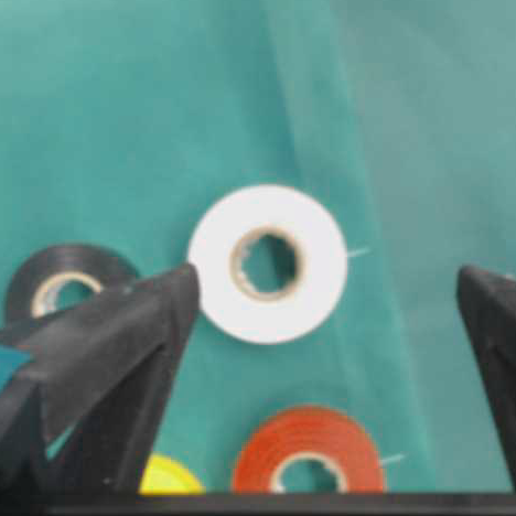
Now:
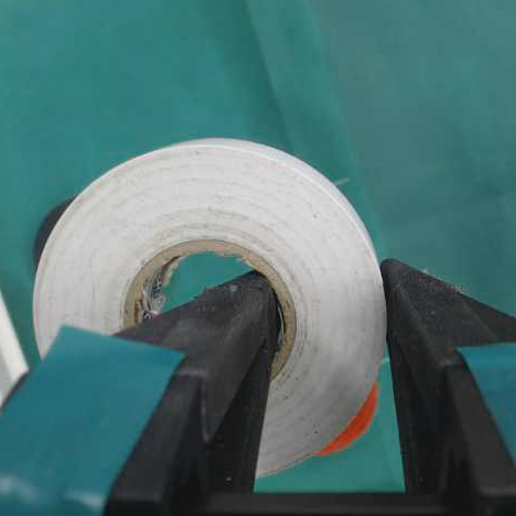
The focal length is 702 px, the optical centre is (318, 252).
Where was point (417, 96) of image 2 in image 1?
[449, 165]
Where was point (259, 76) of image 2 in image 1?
[279, 128]
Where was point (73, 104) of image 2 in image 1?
[67, 139]
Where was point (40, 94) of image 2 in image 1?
[31, 125]
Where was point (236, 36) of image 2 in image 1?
[257, 83]
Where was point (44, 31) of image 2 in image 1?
[44, 57]
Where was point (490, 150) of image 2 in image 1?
out of view
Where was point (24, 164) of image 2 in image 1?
[3, 202]
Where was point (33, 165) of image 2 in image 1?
[13, 204]
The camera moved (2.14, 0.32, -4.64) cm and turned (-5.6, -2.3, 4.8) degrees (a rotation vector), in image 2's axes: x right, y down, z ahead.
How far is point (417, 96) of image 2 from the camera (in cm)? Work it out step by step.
Match in image 1: (449, 165)
Lens distortion: small
Corrected for the turn = (449, 165) rotated by (5.6, 2.3, -4.8) degrees = (470, 81)
Parallax in x = 470 - 417 = 53 px
Pixels from centre = 470 - 318 = 152 px
Depth = (focal length × move right - pixels from centre × move ahead) / parallax = (702 × 2.14 - 152 × (-4.64)) / 53 = (1502.28 - (-705.28)) / 53 = 2207.56 / 53 = 41.7 cm
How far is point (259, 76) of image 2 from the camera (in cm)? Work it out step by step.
Match in image 1: (279, 128)
Lens distortion: small
Corrected for the turn = (279, 128) rotated by (5.6, 2.3, -4.8) degrees = (293, 59)
Parallax in x = 293 - 259 = 34 px
Pixels from centre = 293 - 318 = -25 px
Depth = (focal length × move right - pixels from centre × move ahead) / parallax = (702 × 2.14 - (-25) × (-4.64)) / 34 = (1502.28 - 116) / 34 = 1386.28 / 34 = 40.8 cm
